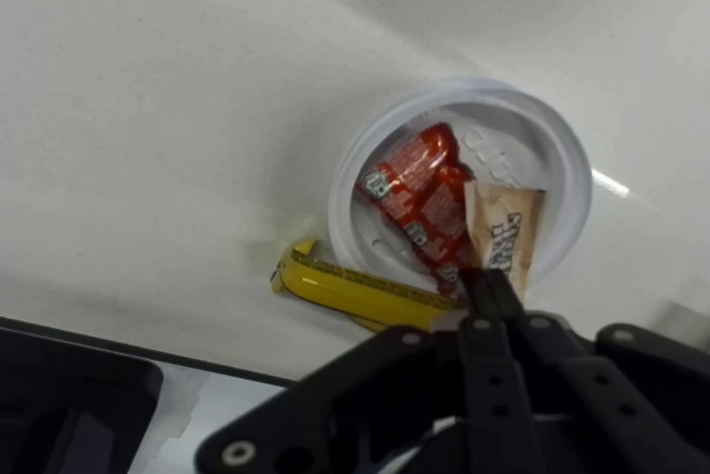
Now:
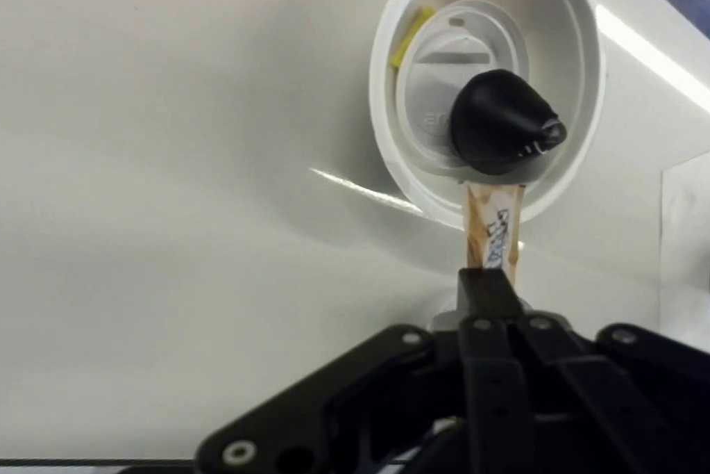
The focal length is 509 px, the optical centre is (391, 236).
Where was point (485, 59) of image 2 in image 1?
out of view
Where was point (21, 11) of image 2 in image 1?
out of view
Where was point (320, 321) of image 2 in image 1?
[110, 56]
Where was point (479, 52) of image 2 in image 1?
out of view
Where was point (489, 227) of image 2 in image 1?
moved
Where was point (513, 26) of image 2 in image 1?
out of view
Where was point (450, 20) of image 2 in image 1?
out of view
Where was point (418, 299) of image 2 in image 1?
[343, 73]
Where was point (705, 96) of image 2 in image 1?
out of view
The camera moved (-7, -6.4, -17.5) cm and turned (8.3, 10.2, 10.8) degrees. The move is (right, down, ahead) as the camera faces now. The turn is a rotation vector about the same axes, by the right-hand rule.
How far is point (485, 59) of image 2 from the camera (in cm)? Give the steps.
Match in image 1: out of view, so can't triangulate
Depth by eye ≈ 29.6 cm
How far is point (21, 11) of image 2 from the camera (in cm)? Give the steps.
Match in image 1: out of view, so can't triangulate
Depth by eye ≈ 20.8 cm
